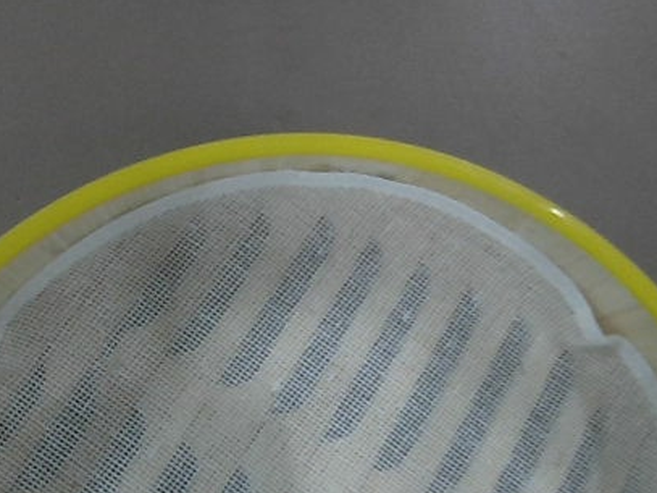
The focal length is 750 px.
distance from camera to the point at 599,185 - 0.261 meters
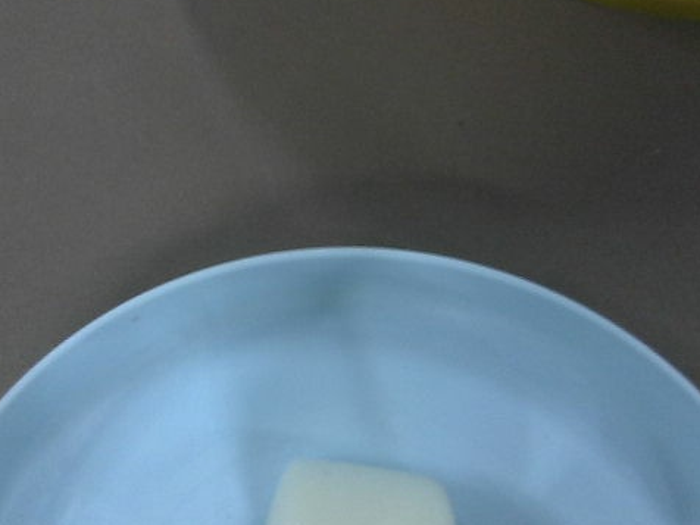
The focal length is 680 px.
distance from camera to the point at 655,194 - 0.157 meters
